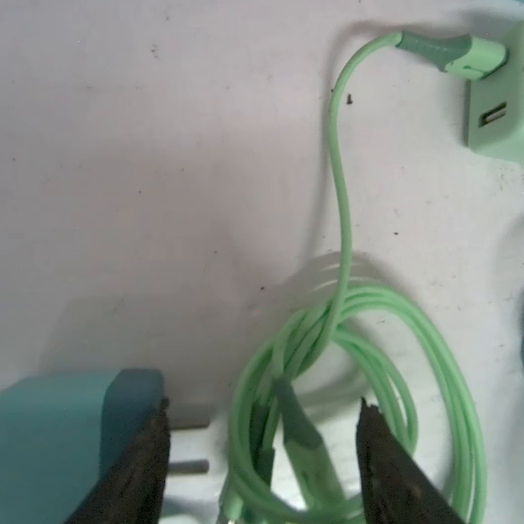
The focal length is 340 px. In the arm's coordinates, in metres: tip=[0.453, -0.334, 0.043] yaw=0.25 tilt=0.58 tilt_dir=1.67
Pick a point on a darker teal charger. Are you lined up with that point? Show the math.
Darker teal charger: at (43, 447)
Going straight down, the gripper lands at: (252, 405)
Gap right in the picture: about -0.057 m
Gap up in the picture: about -0.003 m
Picture right, in the arm's axes = (cos(yaw), sin(yaw)) = (cos(0.25), sin(0.25)) = (0.969, 0.247)
Picture up, in the arm's axes = (-sin(yaw), cos(yaw)) = (-0.247, 0.969)
Move = gap right * picture right + gap up * picture up = -0.057 * (0.969, 0.247) + (-0.003) * (-0.247, 0.969) = (-0.054, -0.017) m
Target = tip + move = (0.453, -0.334) + (-0.054, -0.017) = (0.399, -0.351) m
Length of the move = sqrt((-0.054)^2 + (-0.017)^2) = 0.057 m
Lined up (within 0.02 m)? 0.057 >= 0.02, so no
